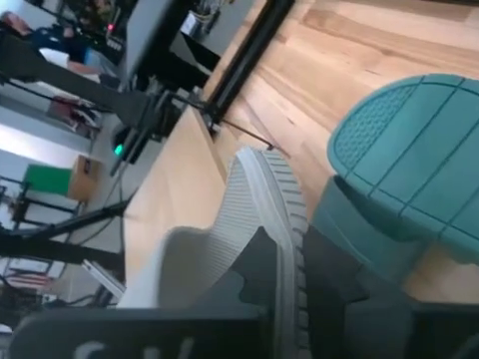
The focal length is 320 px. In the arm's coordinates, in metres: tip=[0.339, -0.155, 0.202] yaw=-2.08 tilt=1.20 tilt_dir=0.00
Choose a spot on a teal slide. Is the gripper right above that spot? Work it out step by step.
Teal slide: at (453, 158)
Going straight down, the gripper lands at: (287, 236)
Offset right in the picture ≈ 0.026 m
Offset up in the picture ≈ 0.081 m
Picture right, in the arm's axes = (cos(yaw), sin(yaw)) = (cos(-2.08), sin(-2.08)) = (-0.487, -0.873)
Picture up, in the arm's axes = (-sin(yaw), cos(yaw)) = (0.873, -0.487)
Move = offset right × picture right + offset up × picture up = 0.026 × (-0.487, -0.873) + 0.081 × (0.873, -0.487) = (0.058, -0.062) m
Target = tip + move = (0.339, -0.155) + (0.058, -0.062) = (0.397, -0.217) m
Length of the move = √(0.058² + (-0.062)²) = 0.085 m
Lined up (within 0.02 m)? 0.085 ≥ 0.02, so no
